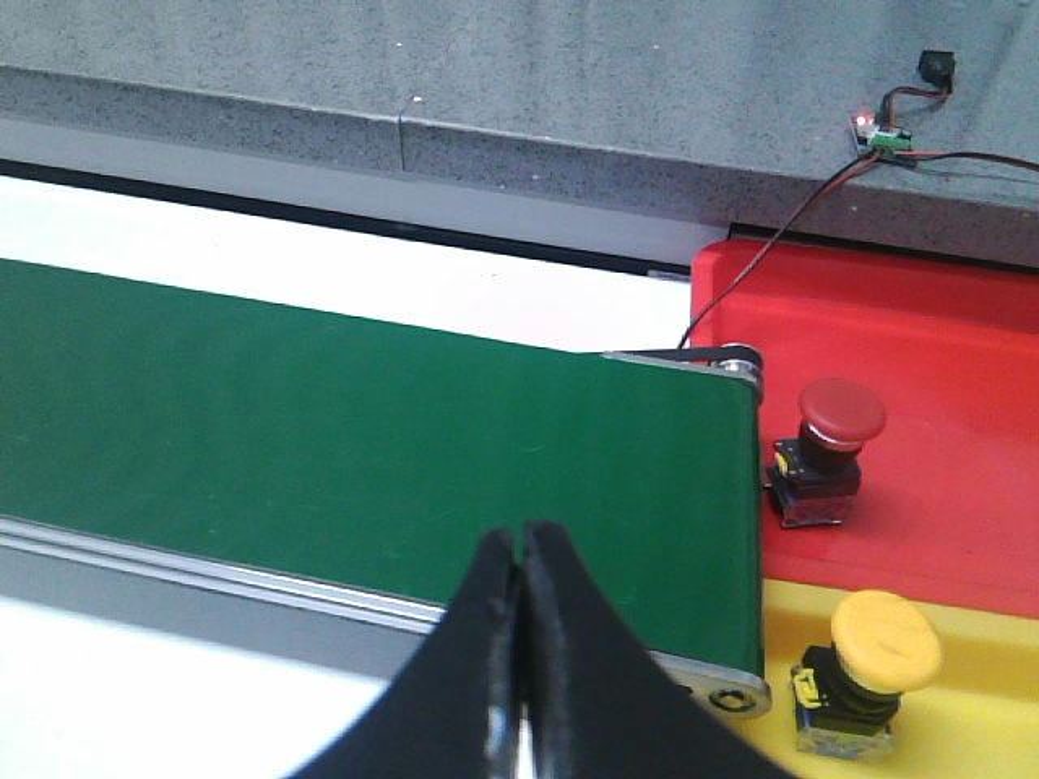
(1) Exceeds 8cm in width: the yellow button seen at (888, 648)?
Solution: No.
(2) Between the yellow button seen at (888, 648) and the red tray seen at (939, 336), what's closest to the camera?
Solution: The yellow button.
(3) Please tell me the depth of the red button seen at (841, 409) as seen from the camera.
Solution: Approximately 36.8cm.
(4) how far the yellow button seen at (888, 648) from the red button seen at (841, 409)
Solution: Approximately 11.8cm.
